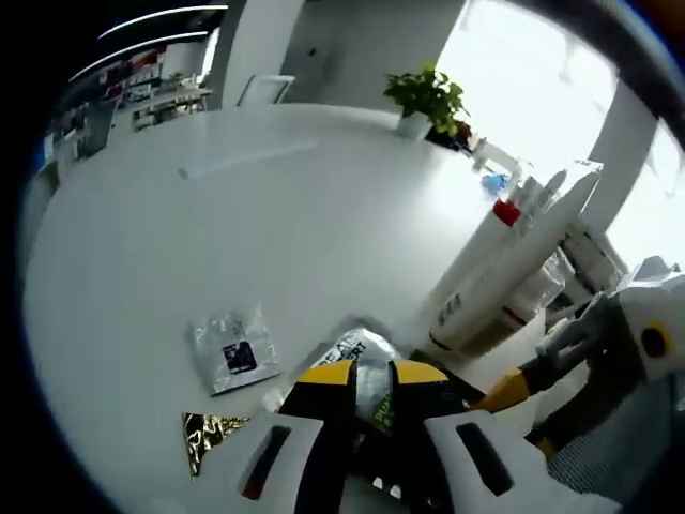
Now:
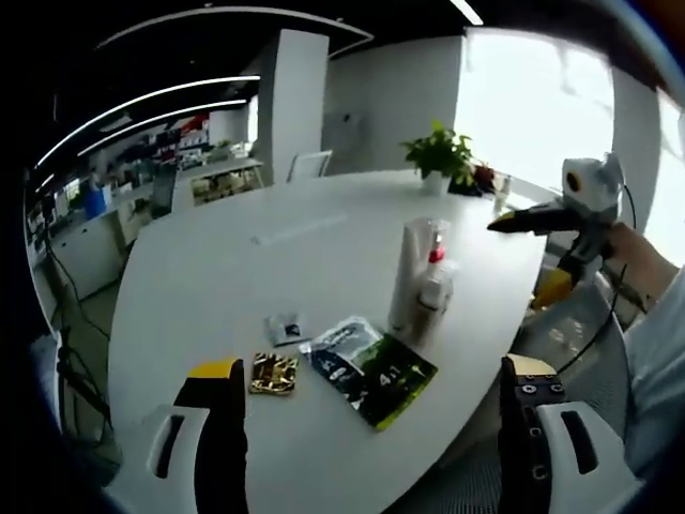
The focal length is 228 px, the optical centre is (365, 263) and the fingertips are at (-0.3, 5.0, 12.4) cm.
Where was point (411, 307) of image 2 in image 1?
[484, 313]
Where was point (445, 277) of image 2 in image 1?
[555, 274]
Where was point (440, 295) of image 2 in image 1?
[542, 300]
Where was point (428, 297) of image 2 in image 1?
[525, 303]
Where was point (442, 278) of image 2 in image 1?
[552, 274]
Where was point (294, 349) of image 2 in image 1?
[252, 401]
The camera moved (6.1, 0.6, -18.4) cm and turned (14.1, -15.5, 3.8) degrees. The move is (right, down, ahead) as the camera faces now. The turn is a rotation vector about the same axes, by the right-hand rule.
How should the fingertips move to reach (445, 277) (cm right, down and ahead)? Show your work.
In image 1: (555, 274)
Lens distortion: too large to triangulate
Depth ~ 25.7 cm
Right of the camera ~ 9.5 cm
Down from the camera ~ 1.7 cm
Offset = (right, down, depth) - fingertips = (9.5, 1.7, 25.7) - (-0.3, 5.0, 12.4) = (9.8, -3.3, 13.3) cm
Between the fingers? no
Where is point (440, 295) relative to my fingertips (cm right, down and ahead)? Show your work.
In image 1: (542, 300)
Lens distortion: too large to triangulate
Depth ~ 25.8 cm
Right of the camera ~ 8.9 cm
Down from the camera ~ 3.7 cm
Offset = (right, down, depth) - fingertips = (8.9, 3.7, 25.8) - (-0.3, 5.0, 12.4) = (9.2, -1.3, 13.4) cm
Between the fingers? no
